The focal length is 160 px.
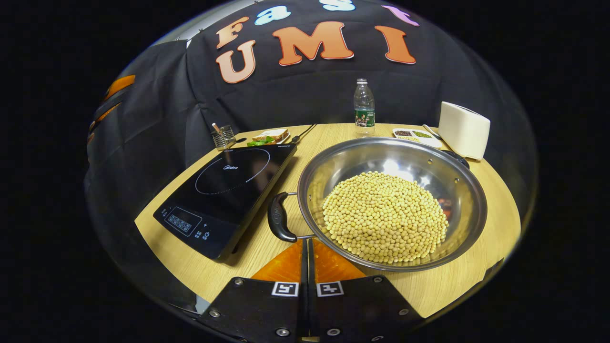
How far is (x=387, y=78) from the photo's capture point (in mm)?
484

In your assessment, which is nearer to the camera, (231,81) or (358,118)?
(358,118)

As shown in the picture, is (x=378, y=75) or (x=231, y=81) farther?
(x=231, y=81)

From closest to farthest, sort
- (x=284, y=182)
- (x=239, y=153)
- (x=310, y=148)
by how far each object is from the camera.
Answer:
(x=284, y=182) < (x=239, y=153) < (x=310, y=148)

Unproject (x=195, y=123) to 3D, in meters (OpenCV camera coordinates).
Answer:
(-0.748, -0.395, 0.771)

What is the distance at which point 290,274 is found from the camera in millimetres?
83

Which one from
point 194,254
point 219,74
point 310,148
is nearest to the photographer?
point 194,254

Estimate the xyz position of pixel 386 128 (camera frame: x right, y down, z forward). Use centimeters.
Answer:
(31.9, -21.2, 52.3)

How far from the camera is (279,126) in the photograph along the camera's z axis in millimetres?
773

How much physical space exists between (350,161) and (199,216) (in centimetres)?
29.0

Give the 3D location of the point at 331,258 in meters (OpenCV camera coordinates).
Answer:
(0.020, 0.076, 0.104)

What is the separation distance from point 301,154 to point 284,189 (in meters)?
0.16

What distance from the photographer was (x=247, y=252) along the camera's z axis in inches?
7.45

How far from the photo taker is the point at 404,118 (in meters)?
0.59

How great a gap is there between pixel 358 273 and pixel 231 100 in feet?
3.12

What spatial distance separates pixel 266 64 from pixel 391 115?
26.74 inches

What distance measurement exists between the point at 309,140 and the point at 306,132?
9.6 centimetres

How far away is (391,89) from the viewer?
0.52 m

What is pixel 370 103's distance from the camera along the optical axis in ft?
1.16

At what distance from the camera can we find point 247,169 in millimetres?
305

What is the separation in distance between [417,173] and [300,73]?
0.67 metres

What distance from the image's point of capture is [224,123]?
2.626 ft

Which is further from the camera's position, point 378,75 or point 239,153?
point 378,75
